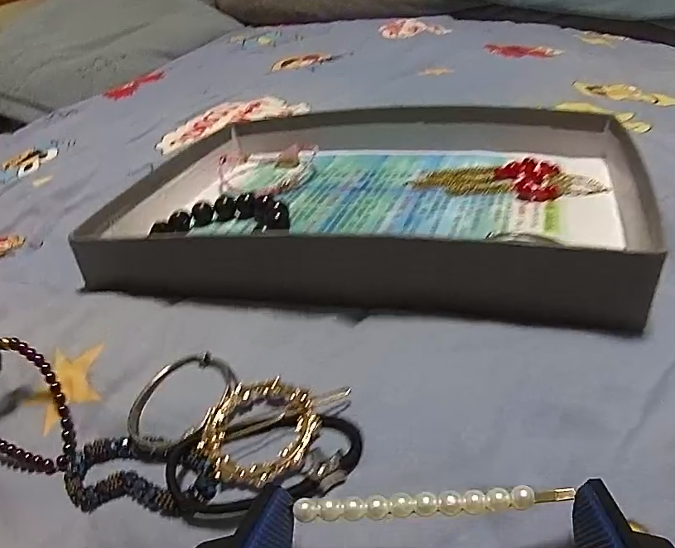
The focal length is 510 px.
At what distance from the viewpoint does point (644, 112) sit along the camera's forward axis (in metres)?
0.42

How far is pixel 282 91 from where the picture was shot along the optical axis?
612 mm

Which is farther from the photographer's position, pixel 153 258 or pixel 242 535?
pixel 153 258

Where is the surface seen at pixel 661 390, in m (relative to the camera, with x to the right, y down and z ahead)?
(0.106, 0.036, 0.140)

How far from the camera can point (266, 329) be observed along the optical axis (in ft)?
0.69

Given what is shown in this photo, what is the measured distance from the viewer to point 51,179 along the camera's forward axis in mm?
499

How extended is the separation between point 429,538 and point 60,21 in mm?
1229

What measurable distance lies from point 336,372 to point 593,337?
0.313ft

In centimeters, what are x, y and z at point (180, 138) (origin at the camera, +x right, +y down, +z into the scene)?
(-16.6, -14.4, 50.5)

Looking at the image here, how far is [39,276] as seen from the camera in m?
0.31

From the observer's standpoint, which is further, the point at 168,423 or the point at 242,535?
the point at 168,423

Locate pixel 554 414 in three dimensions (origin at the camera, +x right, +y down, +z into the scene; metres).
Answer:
(0.067, 0.042, 0.143)

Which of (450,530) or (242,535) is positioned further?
(450,530)

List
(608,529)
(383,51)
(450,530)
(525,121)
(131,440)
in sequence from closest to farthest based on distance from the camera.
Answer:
(608,529)
(450,530)
(131,440)
(525,121)
(383,51)

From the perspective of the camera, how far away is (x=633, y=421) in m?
0.13

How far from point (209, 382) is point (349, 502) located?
94 mm

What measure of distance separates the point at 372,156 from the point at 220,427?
25.4cm

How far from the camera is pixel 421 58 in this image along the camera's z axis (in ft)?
2.29

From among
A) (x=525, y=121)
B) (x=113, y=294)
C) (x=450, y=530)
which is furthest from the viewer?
(x=525, y=121)

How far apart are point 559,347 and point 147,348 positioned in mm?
173

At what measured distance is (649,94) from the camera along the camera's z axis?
48.9 centimetres

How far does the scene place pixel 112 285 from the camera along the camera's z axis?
10.42 inches

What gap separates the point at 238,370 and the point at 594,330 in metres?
0.14
